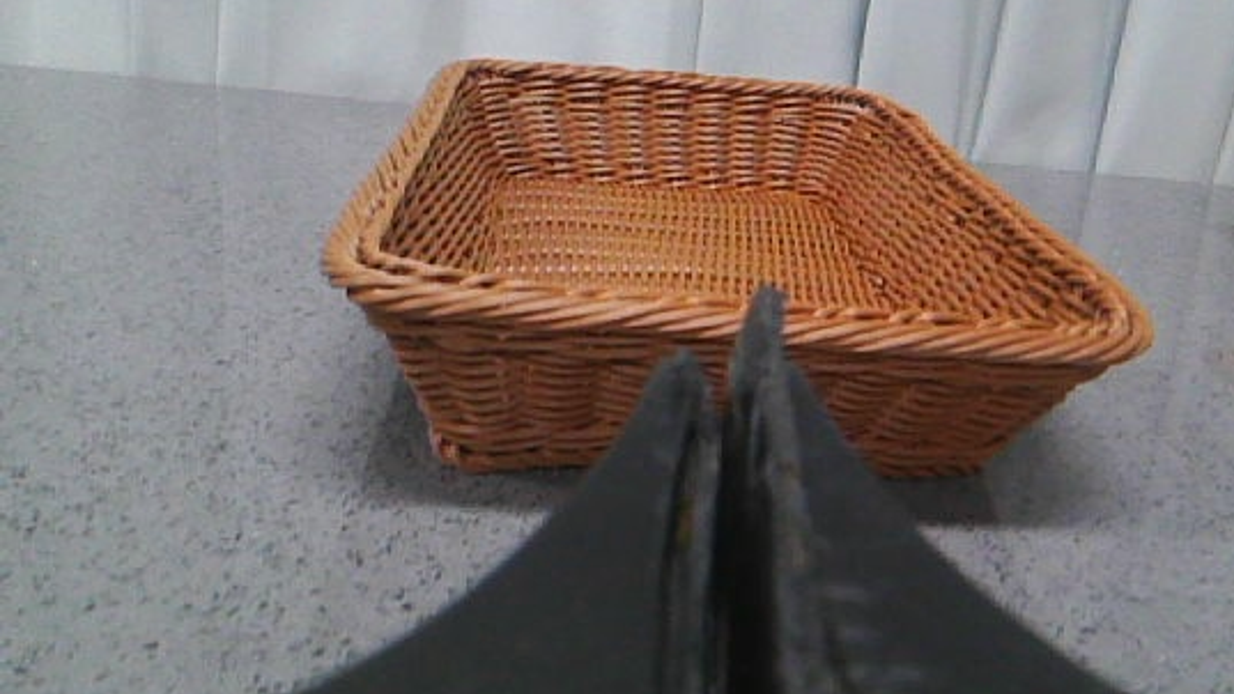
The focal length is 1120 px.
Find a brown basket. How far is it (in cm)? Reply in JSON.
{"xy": [564, 224], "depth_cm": 52.9}
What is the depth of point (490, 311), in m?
0.28
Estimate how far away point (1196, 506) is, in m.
0.36
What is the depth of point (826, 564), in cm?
7.7
